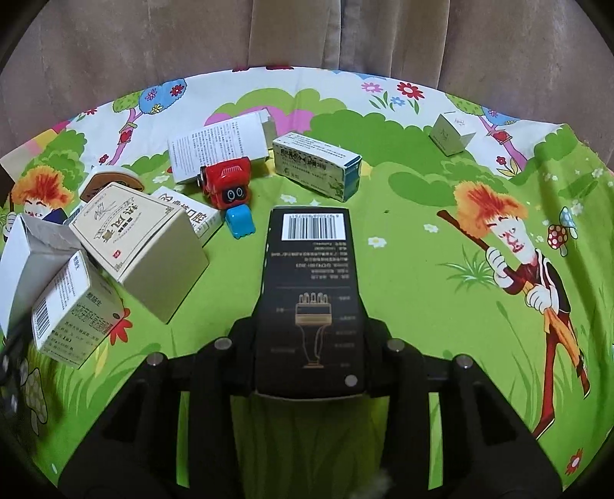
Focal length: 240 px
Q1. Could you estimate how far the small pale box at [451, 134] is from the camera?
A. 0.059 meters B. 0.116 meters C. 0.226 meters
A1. C

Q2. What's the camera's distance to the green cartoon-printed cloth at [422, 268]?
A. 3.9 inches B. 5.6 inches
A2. B

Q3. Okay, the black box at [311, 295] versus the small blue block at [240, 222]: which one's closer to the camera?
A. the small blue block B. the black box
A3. B

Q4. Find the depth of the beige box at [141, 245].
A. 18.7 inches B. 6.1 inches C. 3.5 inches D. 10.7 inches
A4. C

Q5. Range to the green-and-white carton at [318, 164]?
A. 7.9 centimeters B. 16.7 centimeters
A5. B

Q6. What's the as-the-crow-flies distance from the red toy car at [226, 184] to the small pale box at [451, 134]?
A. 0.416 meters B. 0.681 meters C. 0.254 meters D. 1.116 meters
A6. C

